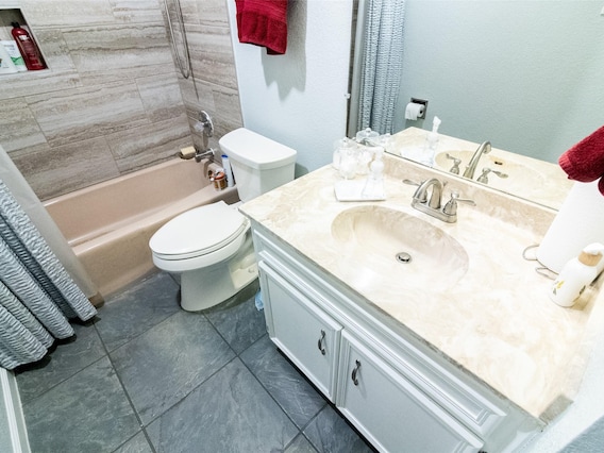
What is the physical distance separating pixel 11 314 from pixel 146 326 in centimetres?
53

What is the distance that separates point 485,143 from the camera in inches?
34.0

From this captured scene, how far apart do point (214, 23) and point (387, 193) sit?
1.29 m

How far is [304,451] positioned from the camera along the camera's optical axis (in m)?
1.07

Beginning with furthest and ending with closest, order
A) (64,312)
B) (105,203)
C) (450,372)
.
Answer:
1. (105,203)
2. (64,312)
3. (450,372)

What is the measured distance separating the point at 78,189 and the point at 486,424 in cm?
242

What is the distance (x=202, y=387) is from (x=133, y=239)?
92 centimetres

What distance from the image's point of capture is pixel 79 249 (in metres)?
1.55

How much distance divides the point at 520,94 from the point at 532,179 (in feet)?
0.80

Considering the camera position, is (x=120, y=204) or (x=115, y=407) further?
(x=120, y=204)

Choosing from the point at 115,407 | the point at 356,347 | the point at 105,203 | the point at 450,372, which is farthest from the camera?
the point at 105,203

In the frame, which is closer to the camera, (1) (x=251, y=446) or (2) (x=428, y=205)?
(2) (x=428, y=205)

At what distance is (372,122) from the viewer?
1.13 meters

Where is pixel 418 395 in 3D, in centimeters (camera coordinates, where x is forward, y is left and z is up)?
(69, -28, -40)

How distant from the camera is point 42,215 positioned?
1.28 metres

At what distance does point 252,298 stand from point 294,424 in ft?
2.26

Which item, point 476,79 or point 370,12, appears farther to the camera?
point 370,12

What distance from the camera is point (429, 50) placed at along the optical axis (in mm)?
869

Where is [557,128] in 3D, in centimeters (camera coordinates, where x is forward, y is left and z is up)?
(72, -65, 25)

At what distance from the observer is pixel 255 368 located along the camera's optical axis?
133 centimetres

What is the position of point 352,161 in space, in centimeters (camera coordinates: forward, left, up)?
(109, -19, 25)

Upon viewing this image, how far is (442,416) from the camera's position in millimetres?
650

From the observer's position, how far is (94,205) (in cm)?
201
